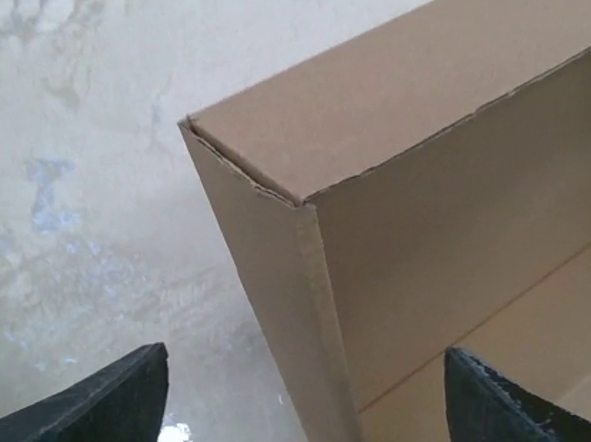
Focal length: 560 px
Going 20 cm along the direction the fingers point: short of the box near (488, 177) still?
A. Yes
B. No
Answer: B. No
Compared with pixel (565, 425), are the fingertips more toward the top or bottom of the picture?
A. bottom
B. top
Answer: B. top
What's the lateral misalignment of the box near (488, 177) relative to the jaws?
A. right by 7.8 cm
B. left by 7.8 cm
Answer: A. right by 7.8 cm
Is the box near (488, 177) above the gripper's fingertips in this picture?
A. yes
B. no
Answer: A. yes
